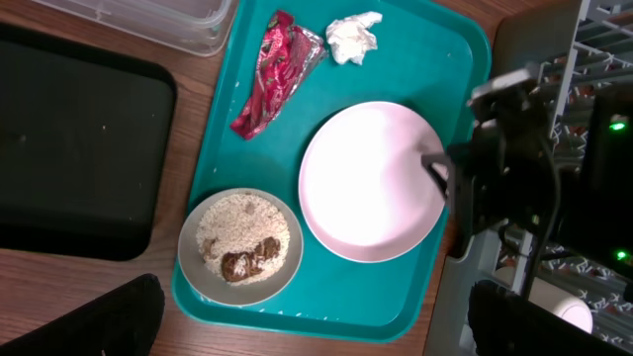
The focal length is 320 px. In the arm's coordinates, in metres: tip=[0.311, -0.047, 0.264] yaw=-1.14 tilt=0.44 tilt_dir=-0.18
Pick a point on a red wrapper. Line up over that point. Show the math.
Red wrapper: at (274, 73)
Where the gripper would land: (253, 184)
Error right in the image ≈ 0.021 m
Error up in the image ≈ 0.116 m
Image right, in the arm's axes = (cos(yaw), sin(yaw)) = (cos(-1.14), sin(-1.14)) = (0.418, -0.909)
Image up, in the arm's axes = (-sin(yaw), cos(yaw)) = (0.909, 0.418)
Move = error right × image right + error up × image up = 0.021 × (0.418, -0.909) + 0.116 × (0.909, 0.418) = (0.114, 0.029) m
Target = tip + move = (0.311, -0.047) + (0.114, 0.029) = (0.425, -0.018) m
Distance to move = √(0.114² + 0.029²) = 0.118 m
Lined up already (within 0.02 m)? 0.118 ≥ 0.02, so no
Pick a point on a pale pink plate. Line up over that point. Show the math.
Pale pink plate: at (373, 182)
Where the gripper would land: (253, 184)
Error right in the image ≈ 0.141 m
Error up in the image ≈ 0.000 m
Image right, in the arm's axes = (cos(yaw), sin(yaw)) = (cos(-1.14), sin(-1.14)) = (0.418, -0.909)
Image up, in the arm's axes = (-sin(yaw), cos(yaw)) = (0.909, 0.418)
Move = error right × image right + error up × image up = 0.141 × (0.418, -0.909) + 0.000 × (0.909, 0.418) = (0.059, -0.128) m
Target = tip + move = (0.311, -0.047) + (0.059, -0.128) = (0.370, -0.175) m
Distance to move = √(0.059² + (-0.128)²) = 0.141 m
Lined up already (within 0.02 m)? 0.141 ≥ 0.02, so no
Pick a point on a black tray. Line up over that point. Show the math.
Black tray: at (80, 148)
Where the gripper would land: (253, 184)
Error right in the image ≈ -0.166 m
Error up in the image ≈ 0.039 m
Image right, in the arm's axes = (cos(yaw), sin(yaw)) = (cos(-1.14), sin(-1.14)) = (0.418, -0.909)
Image up, in the arm's axes = (-sin(yaw), cos(yaw)) = (0.909, 0.418)
Move = error right × image right + error up × image up = -0.166 × (0.418, -0.909) + 0.039 × (0.909, 0.418) = (-0.034, 0.167) m
Target = tip + move = (0.311, -0.047) + (-0.034, 0.167) = (0.277, 0.120) m
Distance to move = √((-0.034)² + 0.167²) = 0.170 m
Lined up already (within 0.02 m)? 0.170 ≥ 0.02, so no
